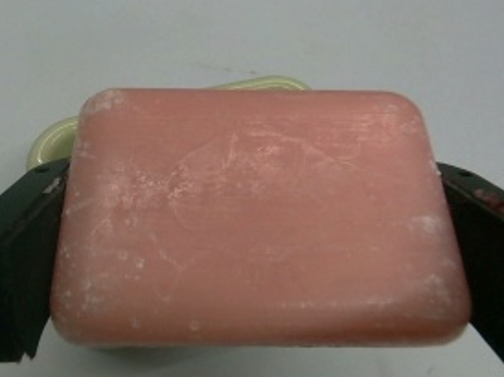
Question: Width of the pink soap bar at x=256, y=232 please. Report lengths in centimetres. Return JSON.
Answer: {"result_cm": 4.9}

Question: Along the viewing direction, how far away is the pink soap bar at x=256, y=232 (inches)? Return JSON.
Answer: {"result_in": 2.9}

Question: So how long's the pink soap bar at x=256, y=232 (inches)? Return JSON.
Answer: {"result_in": 2.9}

